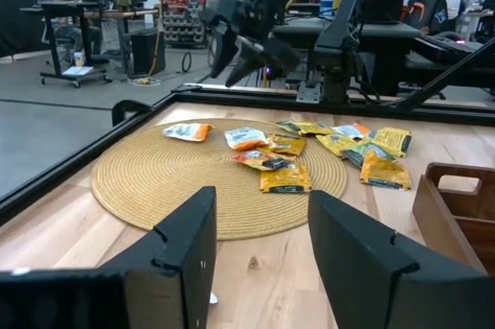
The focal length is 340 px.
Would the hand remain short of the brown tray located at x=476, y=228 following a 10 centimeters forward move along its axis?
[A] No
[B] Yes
[B] Yes
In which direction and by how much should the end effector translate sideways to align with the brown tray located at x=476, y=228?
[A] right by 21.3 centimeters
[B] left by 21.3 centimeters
[A] right by 21.3 centimeters
